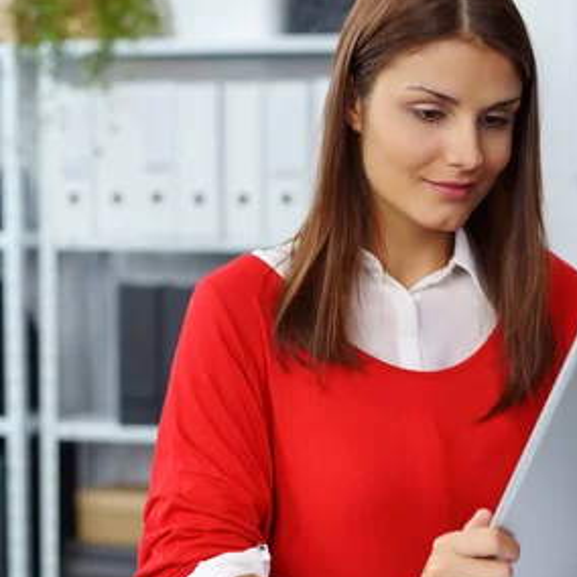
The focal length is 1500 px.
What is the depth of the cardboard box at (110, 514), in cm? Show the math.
Opposite edges: (75, 516), (142, 516)
True size ≈ 14.4 cm
Size in the image = 142 - 75 = 67 px
Depth = focal length * true size / size in the image = 1500 * 14.4 / 67 = 322.4 cm
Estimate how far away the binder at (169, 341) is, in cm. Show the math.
Opposite edges: (192, 287), (160, 406)
True size ≈ 25.5 cm
Size in the image = sqrt((192 - 160)^2 + (406 - 287)^2) = 123 px
Depth = focal length * true size / size in the image = 1500 * 25.5 / 123 = 311.0 cm
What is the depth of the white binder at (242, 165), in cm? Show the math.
Opposite edges: (243, 82), (244, 248)
True size ≈ 33.3 cm
Size in the image = sqrt((244 - 243)^2 + (248 - 82)^2) = 166 px
Depth = focal length * true size / size in the image = 1500 * 33.3 / 166 = 300.9 cm
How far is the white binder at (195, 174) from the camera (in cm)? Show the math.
Opposite edges: (197, 83), (197, 247)
True size ≈ 33.1 cm
Size in the image = 247 - 83 = 164 px
Depth = focal length * true size / size in the image = 1500 * 33.1 / 164 = 302.7 cm
